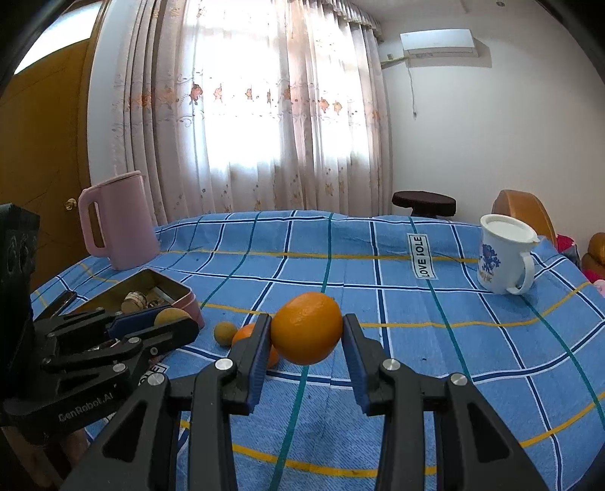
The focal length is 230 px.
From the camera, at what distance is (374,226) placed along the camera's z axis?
388 mm

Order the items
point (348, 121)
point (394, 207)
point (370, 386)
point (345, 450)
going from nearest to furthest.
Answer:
point (370, 386)
point (345, 450)
point (348, 121)
point (394, 207)

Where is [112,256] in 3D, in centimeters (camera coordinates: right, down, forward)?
(-44.9, -0.8, 40.3)

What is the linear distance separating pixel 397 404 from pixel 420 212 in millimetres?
2037

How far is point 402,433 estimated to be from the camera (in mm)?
45

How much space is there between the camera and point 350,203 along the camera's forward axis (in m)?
2.034

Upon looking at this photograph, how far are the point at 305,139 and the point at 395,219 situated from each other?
1282mm

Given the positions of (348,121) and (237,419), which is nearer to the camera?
(237,419)

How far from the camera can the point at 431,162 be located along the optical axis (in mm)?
1977

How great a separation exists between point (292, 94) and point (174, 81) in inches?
29.06

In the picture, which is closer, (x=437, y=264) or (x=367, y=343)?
(x=367, y=343)

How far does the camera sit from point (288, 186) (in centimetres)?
143.5

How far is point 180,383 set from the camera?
0.068 meters

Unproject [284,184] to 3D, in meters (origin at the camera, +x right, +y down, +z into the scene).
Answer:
(-0.134, -0.487, 1.440)

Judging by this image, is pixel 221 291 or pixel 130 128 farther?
pixel 130 128

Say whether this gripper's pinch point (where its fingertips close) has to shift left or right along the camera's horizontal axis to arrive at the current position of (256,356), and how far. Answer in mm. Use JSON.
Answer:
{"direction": "left", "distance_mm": 20}

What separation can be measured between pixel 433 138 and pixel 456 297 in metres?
2.329

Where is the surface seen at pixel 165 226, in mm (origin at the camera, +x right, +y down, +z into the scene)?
(-384, -94, 553)

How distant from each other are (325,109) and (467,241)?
160.8 cm

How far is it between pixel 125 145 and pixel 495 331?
4.228 feet

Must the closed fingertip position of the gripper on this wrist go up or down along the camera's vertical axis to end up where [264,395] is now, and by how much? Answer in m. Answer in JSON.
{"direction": "down", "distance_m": 0.077}

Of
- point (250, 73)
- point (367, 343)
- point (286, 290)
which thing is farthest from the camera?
point (250, 73)

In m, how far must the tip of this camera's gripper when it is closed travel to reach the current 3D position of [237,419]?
0.105

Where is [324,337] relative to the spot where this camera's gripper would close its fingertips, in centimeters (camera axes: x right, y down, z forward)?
(0.8, 0.0, -2.5)

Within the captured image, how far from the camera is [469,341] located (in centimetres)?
18.8

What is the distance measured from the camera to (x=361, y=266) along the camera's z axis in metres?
0.354

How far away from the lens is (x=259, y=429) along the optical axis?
0.138 meters
